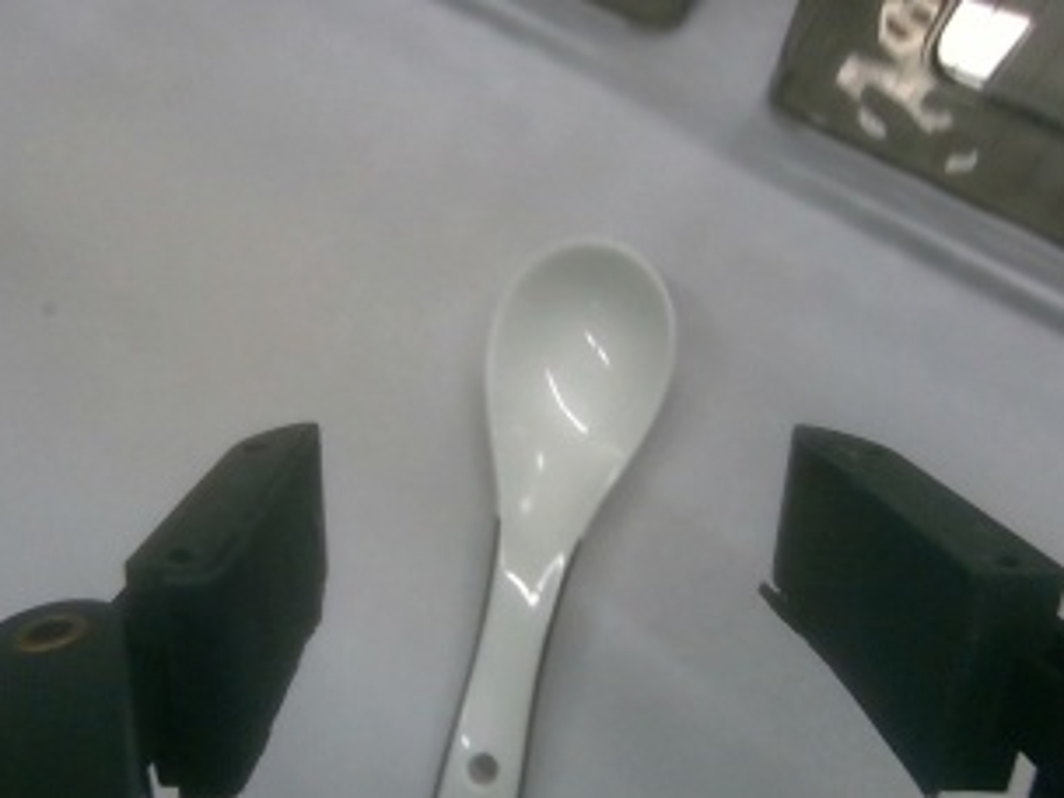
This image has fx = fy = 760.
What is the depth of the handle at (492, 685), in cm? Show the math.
Physical size ≈ 1.3 cm
Edges: (470, 681), (532, 694)
Size in pixels = √((532 - 470)² + (694 - 681)²) = 63 px
Depth = focal length × physical size / size in pixels = 760 × 1.3 / 63 = 15.7 cm
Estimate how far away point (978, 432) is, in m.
0.18
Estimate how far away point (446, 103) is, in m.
0.22
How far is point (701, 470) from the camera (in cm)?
17.9
